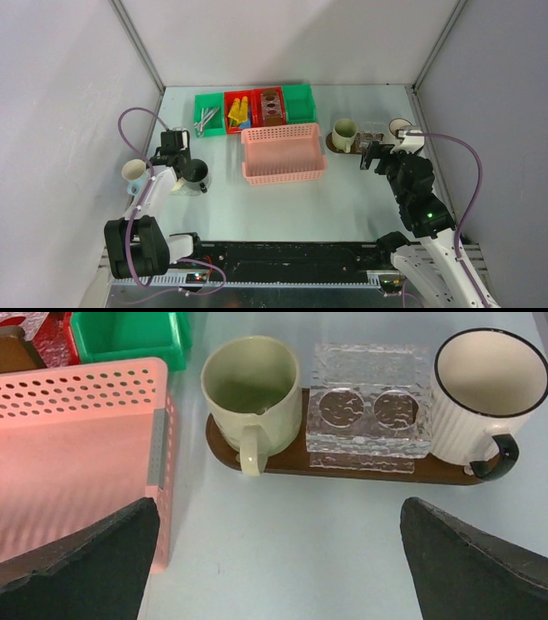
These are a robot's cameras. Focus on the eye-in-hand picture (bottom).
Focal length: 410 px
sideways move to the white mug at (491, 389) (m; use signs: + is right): 0.190
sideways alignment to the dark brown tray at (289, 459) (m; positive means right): 0.011
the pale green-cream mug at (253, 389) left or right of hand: left
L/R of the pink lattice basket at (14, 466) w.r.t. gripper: left
